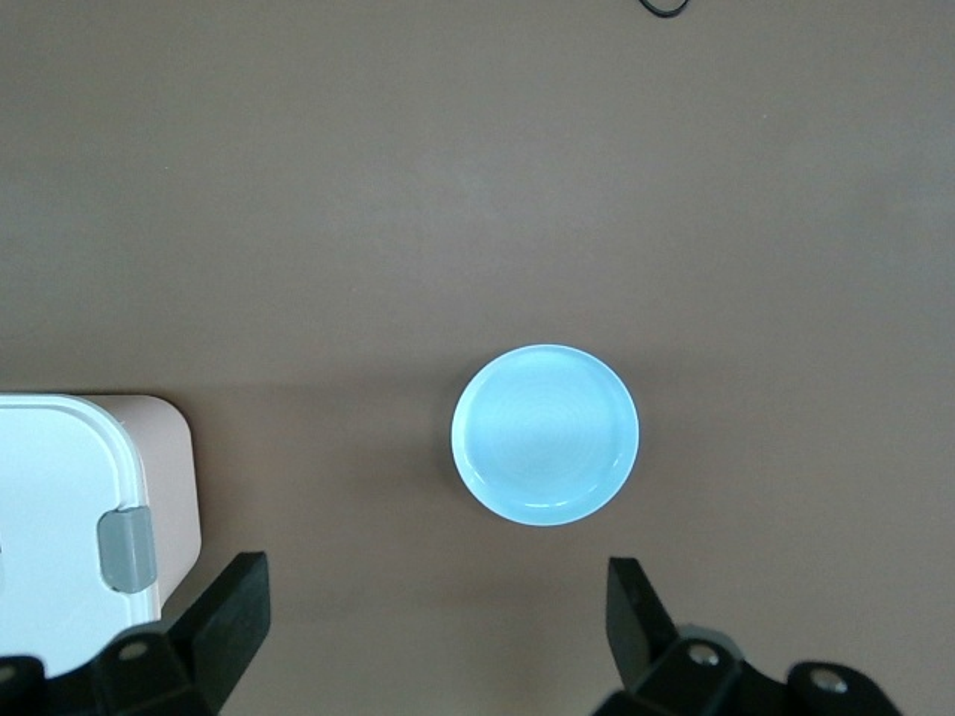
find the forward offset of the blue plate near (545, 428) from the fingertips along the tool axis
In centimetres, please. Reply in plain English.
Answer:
The blue plate near (545, 428) lies ahead of the gripper tips, along the gripper axis, by 42.1 centimetres.
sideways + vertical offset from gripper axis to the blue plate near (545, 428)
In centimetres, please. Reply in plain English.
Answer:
To line the gripper up with the blue plate near (545, 428) in its own frame, it should move 8.0 centimetres to the right and 5.9 centimetres down.
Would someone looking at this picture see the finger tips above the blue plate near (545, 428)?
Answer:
No.
